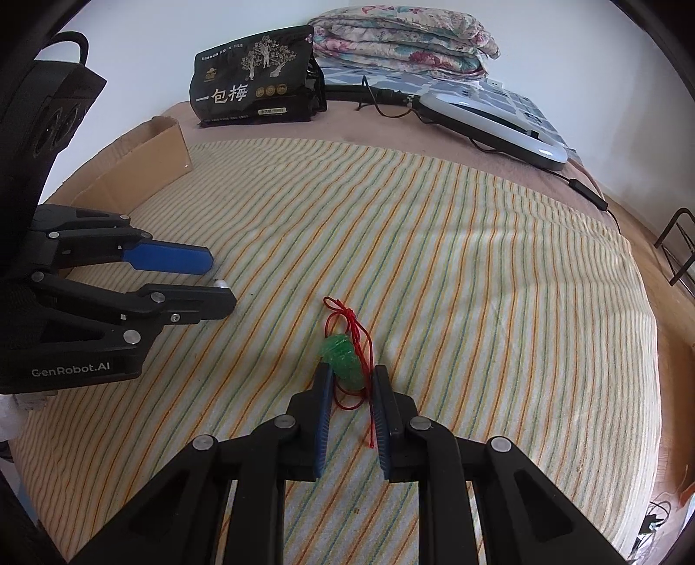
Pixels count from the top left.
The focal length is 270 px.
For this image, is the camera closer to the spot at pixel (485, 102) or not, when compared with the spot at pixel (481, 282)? no
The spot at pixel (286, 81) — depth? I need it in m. 0.264m
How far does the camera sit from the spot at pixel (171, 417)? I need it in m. 0.106m
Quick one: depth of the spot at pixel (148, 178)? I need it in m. 0.200m
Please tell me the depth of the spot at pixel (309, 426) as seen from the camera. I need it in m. 0.076m
